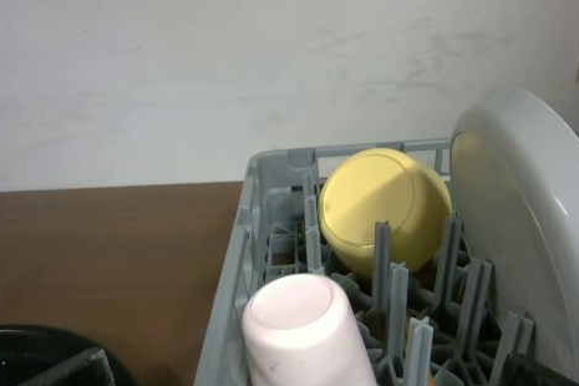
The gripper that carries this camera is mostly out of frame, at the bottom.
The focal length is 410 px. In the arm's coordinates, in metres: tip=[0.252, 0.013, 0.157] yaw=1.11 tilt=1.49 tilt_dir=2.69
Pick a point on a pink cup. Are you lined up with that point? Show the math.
Pink cup: pixel (300, 349)
Going straight down, the gripper lands: below the image
Gap right in the image: about -0.006 m
Gap up in the image: about 0.074 m
Image right, in the arm's axes = (cos(yaw), sin(yaw)) = (cos(1.11), sin(1.11)) = (0.445, 0.896)
Image up, in the arm's axes = (-sin(yaw), cos(yaw)) = (-0.896, 0.445)
Move = gap right * image right + gap up * image up = -0.006 * (0.445, 0.896) + 0.074 * (-0.896, 0.445) = (-0.069, 0.028) m
New position = tip + move = (0.252, 0.013) + (-0.069, 0.028) = (0.183, 0.041) m
Distance to move = sqrt((-0.069)^2 + 0.028^2) = 0.074 m
Lined up (within 0.02 m)? 0.074 >= 0.02, so no
